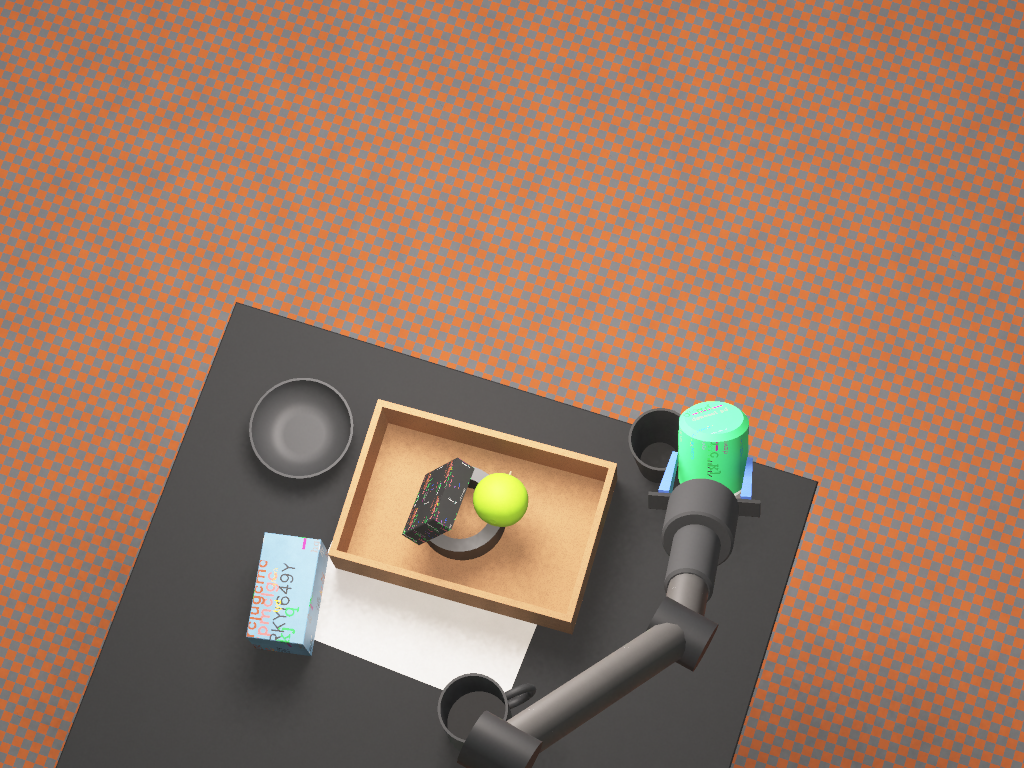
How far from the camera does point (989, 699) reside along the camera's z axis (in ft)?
11.012

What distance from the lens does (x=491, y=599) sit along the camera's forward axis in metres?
2.738

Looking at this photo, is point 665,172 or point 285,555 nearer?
point 285,555

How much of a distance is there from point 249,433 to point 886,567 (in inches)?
41.70

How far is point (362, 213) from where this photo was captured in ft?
11.882

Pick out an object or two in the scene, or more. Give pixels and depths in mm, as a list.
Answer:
- box [438,501]: 2715 mm
- jar [714,444]: 2458 mm

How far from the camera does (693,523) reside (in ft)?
7.776

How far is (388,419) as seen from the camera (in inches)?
112.79

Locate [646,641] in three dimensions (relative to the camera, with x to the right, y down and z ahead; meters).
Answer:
(0.127, 0.244, 2.202)

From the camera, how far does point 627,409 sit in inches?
138.15

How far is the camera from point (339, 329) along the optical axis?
3568 millimetres

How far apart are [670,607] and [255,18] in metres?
1.777

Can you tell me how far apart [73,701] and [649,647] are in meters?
1.464

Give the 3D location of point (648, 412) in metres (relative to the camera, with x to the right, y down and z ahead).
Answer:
(0.162, 0.034, 2.765)

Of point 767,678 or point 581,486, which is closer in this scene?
point 581,486

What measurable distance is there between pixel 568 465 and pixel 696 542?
0.499 meters

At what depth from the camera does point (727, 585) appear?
2.806 metres

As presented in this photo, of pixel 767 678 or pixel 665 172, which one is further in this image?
pixel 665 172
